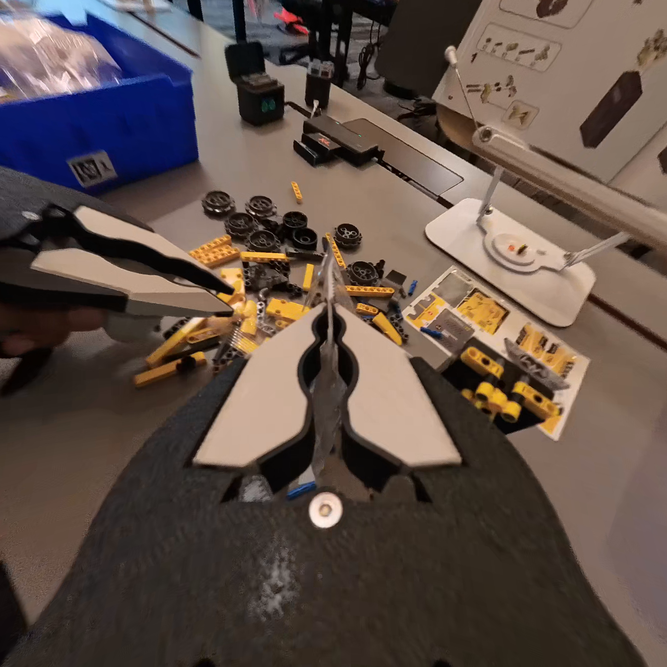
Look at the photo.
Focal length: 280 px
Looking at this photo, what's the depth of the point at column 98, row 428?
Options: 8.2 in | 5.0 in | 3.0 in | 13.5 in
8.2 in
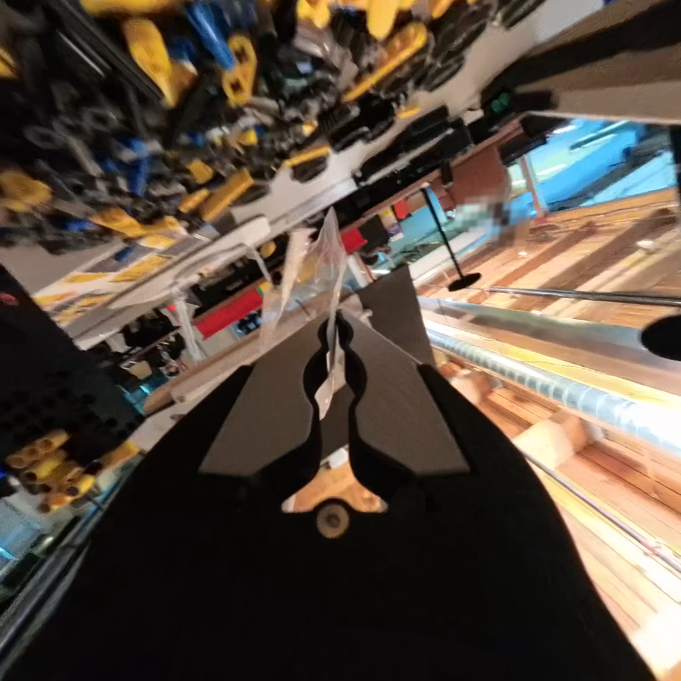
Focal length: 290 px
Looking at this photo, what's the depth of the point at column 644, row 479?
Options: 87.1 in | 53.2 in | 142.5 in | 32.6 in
87.1 in
